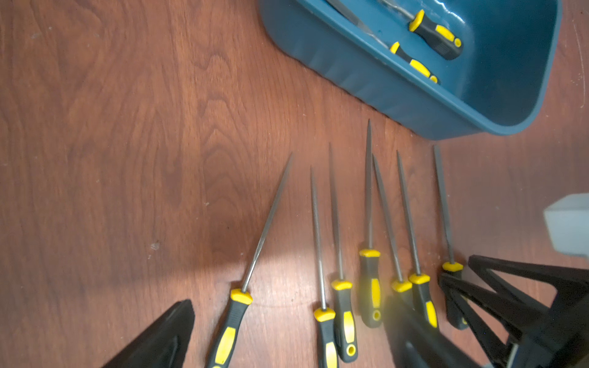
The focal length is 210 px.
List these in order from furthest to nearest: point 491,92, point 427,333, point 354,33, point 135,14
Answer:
point 491,92 > point 135,14 > point 354,33 > point 427,333

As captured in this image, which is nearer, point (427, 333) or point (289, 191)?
point (427, 333)

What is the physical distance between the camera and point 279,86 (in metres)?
0.18

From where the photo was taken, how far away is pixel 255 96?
172 millimetres

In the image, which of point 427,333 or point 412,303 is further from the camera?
point 412,303

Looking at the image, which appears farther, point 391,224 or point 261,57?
point 391,224

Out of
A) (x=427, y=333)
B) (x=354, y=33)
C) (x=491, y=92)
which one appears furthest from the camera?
(x=491, y=92)

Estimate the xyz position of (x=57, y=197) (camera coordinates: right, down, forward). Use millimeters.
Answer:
(-156, 6, 137)

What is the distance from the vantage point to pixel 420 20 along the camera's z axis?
0.20m

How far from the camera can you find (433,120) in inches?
6.55

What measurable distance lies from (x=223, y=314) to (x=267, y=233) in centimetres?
6.7

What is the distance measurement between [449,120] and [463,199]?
115 mm

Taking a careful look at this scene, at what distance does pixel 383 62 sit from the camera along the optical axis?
12.9cm

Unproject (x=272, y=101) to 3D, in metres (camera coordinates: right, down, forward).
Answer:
(-0.015, -0.068, 0.176)

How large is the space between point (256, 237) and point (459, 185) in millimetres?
225

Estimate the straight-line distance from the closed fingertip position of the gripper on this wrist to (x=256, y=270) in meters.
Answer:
0.08

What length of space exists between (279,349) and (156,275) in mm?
112

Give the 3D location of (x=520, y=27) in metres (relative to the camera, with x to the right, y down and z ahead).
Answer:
(0.216, -0.141, 0.194)

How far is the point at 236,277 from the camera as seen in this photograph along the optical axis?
0.17 meters

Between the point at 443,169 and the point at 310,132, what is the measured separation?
0.15 metres

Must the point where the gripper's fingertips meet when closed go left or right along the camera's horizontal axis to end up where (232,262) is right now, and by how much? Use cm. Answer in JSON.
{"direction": "left", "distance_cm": 4.6}

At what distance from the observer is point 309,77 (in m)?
0.18

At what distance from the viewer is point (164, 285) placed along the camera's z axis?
0.497 feet

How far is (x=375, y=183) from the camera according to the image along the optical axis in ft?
0.66

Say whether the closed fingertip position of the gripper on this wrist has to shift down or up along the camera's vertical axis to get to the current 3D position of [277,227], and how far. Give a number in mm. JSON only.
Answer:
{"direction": "up", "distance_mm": 19}

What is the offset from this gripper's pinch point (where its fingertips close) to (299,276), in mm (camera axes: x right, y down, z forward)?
(7, 21, 82)

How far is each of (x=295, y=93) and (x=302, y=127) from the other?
0.03 metres
